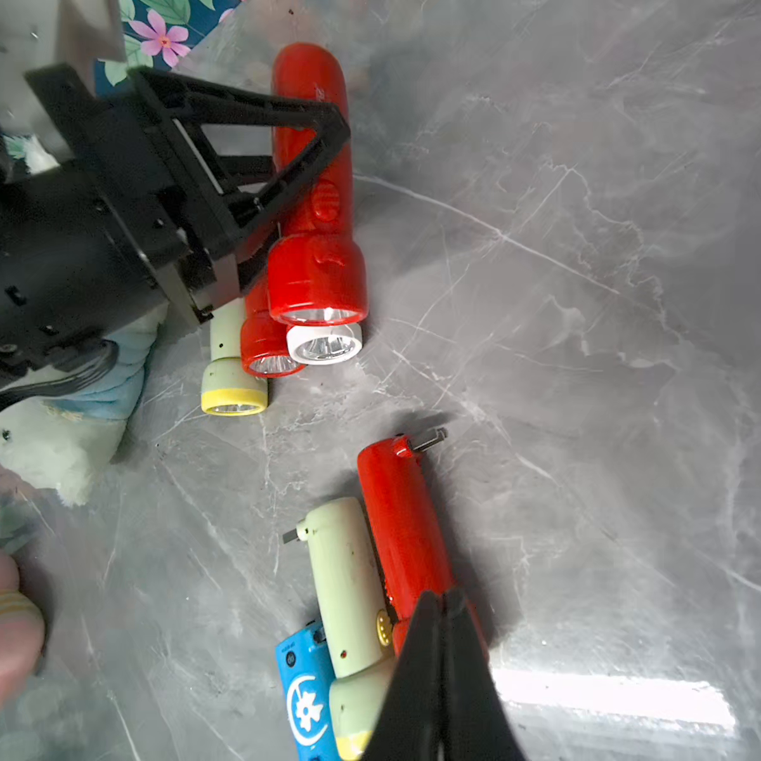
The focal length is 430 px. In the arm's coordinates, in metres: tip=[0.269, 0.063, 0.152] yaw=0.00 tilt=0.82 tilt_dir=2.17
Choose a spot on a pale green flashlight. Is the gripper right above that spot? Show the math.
Pale green flashlight: pixel (345, 579)
Spot straight below the gripper: (578, 527)
Gap right in the picture ~ -0.123 m
Gap up in the picture ~ -0.032 m
Picture right, in the arm's axes = (cos(yaw), sin(yaw)) = (cos(0.00), sin(0.00)) = (1.000, 0.000)
Picture up, in the arm's axes = (-sin(yaw), cos(yaw)) = (0.000, 1.000)
Move = gap right * picture right + gap up * picture up = -0.123 * (1.000, 0.000) + (-0.032) * (0.000, 1.000) = (-0.123, -0.032) m
Goal = tip + move = (0.269, 0.063) + (-0.123, -0.032) = (0.146, 0.031) m
Length of the move = sqrt((-0.123)**2 + (-0.032)**2) = 0.127 m
Lined up (within 0.02 m)? 0.127 >= 0.02, so no
